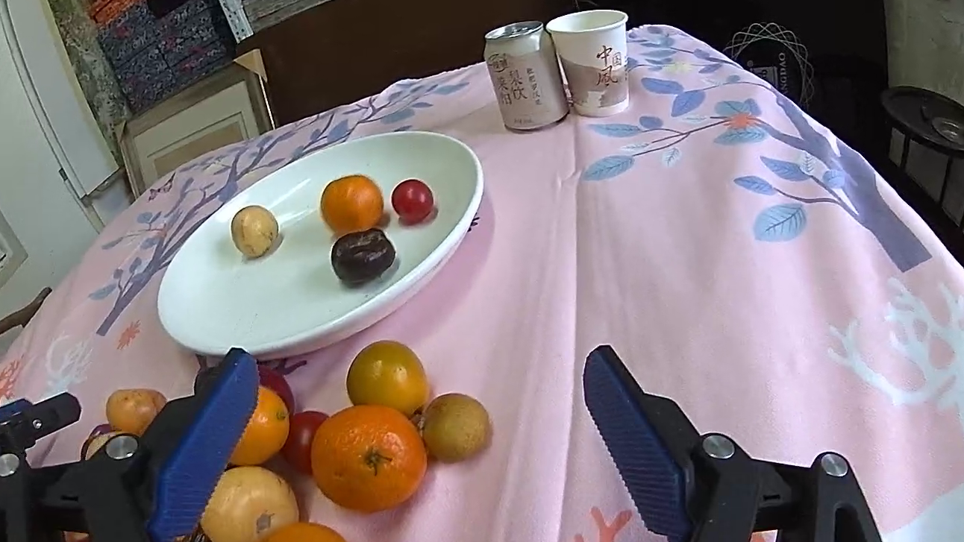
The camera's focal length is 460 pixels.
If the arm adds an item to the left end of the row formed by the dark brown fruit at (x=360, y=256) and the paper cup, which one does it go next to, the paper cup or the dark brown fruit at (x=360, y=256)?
the dark brown fruit
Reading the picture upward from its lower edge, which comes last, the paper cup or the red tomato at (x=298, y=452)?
the paper cup
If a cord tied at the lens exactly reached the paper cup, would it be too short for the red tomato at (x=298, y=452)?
no
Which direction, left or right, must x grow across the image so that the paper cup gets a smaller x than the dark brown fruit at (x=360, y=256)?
left
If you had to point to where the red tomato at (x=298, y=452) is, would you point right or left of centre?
left
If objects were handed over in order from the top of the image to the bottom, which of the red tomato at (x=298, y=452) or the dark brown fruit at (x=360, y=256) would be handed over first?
the dark brown fruit
